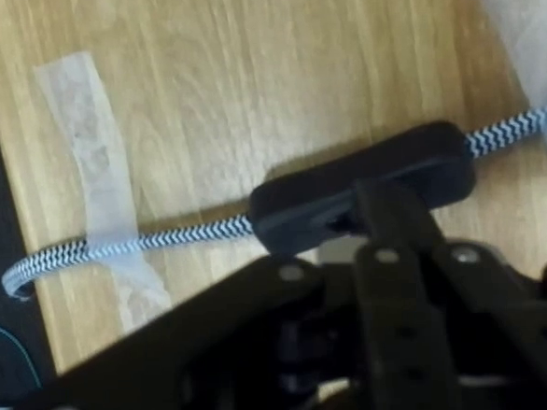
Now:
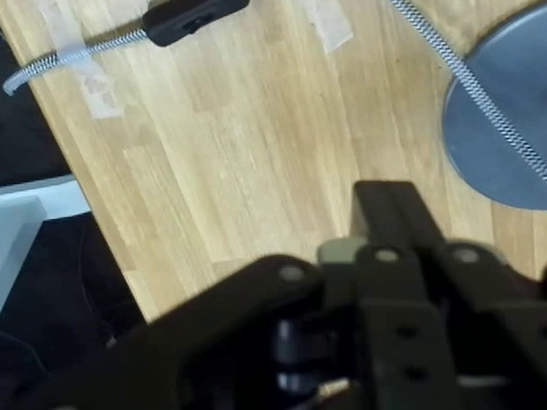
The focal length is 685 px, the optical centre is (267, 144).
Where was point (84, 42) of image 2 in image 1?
[138, 227]
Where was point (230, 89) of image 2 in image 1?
hidden
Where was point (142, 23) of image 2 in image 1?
[248, 206]
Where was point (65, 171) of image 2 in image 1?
hidden
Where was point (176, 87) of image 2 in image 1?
hidden
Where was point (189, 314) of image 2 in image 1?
on the gripper
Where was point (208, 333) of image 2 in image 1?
on the gripper
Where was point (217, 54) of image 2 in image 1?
hidden
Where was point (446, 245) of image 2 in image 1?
on the gripper
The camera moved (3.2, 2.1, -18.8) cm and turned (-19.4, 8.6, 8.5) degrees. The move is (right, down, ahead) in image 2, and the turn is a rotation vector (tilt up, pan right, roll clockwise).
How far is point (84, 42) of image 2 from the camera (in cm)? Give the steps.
In image 1: (138, 227)
Lens distortion: small
With the camera's turn undone = (138, 227) rotated by (19.4, -8.6, -8.5) degrees = (22, 19)
Shift in x = 22 − 84 = -62 px
Pixels from centre = 22 − 267 = -245 px
Depth = (focal length × move right − pixels from centre × move ahead) ÷ shift = (685 × 3.2 − (-245) × (-18.8)) ÷ (-62) = (2192 − 4606) ÷ (-62) = -2414 ÷ (-62) = 38.9 cm
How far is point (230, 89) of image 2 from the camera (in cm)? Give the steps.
In image 1: hidden, so can't triangulate
Depth ≈ 40.6 cm
